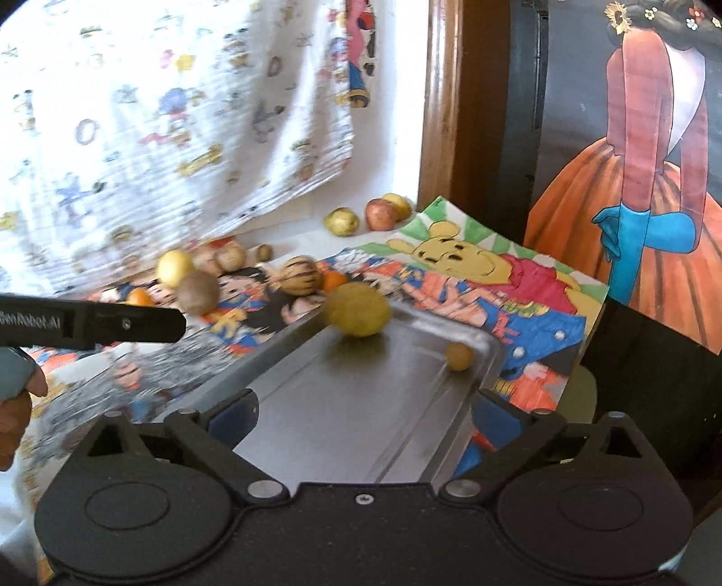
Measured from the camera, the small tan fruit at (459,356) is 290 mm away.
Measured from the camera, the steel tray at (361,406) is 264 mm away.
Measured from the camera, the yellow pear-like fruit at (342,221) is 555 mm away.
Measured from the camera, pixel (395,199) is 630 mm away.
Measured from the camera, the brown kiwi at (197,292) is 342 mm away.
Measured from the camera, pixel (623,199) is 522 mm away.
